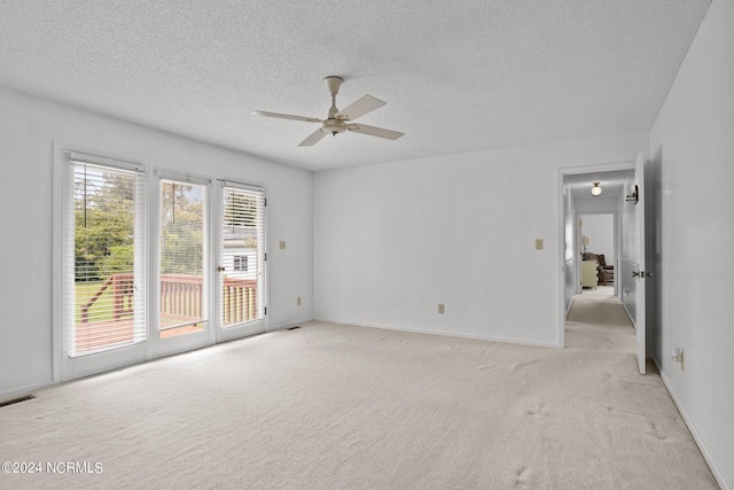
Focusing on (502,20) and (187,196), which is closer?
(502,20)

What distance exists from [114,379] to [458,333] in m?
3.72

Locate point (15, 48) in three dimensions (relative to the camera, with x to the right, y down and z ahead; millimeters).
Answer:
(-2105, -1174, 2416)

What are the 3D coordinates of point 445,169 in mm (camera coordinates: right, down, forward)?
(1020, -983, 5238)

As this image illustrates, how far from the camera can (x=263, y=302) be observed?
17.7 ft

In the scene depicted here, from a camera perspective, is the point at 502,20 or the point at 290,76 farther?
the point at 290,76

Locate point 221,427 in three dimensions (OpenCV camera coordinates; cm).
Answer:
(-92, 115, 255)

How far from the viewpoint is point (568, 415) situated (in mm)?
2672

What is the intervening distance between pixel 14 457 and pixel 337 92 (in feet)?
9.69

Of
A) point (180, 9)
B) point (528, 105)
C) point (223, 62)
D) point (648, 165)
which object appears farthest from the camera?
point (648, 165)

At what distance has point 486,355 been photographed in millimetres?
4215

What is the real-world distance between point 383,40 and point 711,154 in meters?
1.83

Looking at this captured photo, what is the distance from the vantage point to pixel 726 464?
6.01ft

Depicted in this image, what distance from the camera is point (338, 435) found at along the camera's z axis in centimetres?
242

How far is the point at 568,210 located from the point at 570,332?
123 inches

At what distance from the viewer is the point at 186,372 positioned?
144 inches

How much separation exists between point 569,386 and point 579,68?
240 cm

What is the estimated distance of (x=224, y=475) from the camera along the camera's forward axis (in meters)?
2.00

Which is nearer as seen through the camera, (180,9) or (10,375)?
(180,9)

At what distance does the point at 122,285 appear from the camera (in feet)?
12.4

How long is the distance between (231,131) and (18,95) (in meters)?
1.64

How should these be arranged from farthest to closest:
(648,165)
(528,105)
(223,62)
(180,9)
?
(648,165)
(528,105)
(223,62)
(180,9)

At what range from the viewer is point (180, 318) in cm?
434
